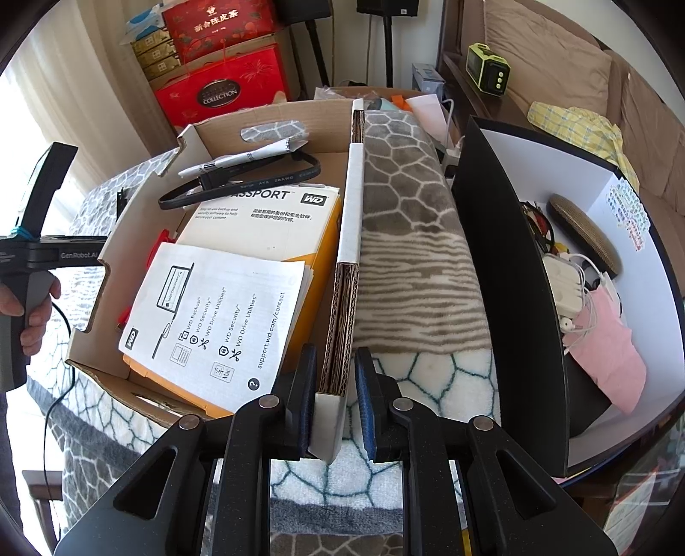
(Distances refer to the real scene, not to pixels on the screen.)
Measured point to point, pixel x=373, y=280 and pixel x=180, y=155 are 21 centimeters apart.
In this photo, of pixel x=160, y=308 and pixel x=180, y=155, the more distant one is pixel x=180, y=155.
Pixel x=160, y=308 and pixel x=268, y=454 sit about 10 centimeters from each other.
Pixel x=268, y=454 appears at a camera distance of 6 centimeters.
Of the two, pixel x=138, y=361 and pixel x=163, y=108, the one nearest the camera is pixel x=138, y=361.
The real-world distance between pixel x=163, y=108 and pixel x=218, y=243 is approximately 65 centimeters.
